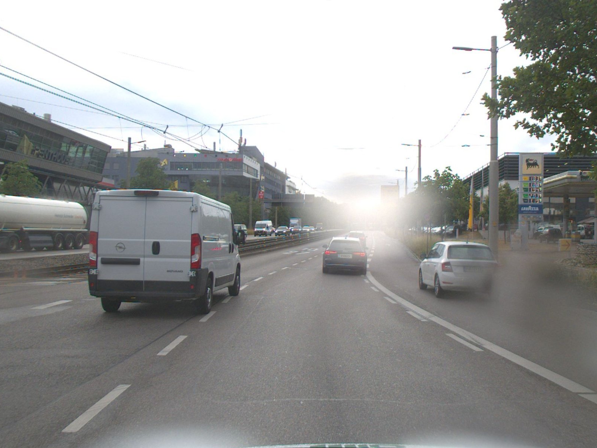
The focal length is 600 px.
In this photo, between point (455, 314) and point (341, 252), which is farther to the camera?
point (341, 252)

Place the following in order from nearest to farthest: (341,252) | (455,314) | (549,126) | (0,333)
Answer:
1. (0,333)
2. (455,314)
3. (549,126)
4. (341,252)

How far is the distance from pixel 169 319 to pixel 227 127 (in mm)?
23528

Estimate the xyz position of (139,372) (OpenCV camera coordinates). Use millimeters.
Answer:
(-1819, 1622, 7002)

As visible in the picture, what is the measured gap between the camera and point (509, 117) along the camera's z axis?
13.3 m

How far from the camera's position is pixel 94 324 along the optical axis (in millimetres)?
10542

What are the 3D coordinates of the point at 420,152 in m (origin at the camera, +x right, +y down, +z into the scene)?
(13.73, -7.70, 67.39)

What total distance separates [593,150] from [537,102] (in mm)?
2847

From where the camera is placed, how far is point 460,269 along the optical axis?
14799 mm

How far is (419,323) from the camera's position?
11080mm

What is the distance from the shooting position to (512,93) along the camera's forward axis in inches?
532

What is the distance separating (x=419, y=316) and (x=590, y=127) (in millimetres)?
5526

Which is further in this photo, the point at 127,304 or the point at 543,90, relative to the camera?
the point at 543,90

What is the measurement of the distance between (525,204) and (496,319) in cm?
3550

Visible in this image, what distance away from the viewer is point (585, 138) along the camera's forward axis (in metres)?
14.2

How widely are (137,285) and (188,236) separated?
119cm

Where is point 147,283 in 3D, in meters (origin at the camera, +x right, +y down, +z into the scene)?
(-2.55, 0.95, 10.31)

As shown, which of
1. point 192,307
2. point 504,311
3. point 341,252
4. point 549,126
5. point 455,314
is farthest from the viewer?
point 341,252

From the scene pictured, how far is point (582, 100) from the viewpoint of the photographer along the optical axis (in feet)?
41.6

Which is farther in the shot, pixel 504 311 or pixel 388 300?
pixel 388 300

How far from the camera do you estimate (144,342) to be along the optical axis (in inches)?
349

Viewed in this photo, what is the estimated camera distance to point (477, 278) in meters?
14.7

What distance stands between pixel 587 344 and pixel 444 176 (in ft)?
112
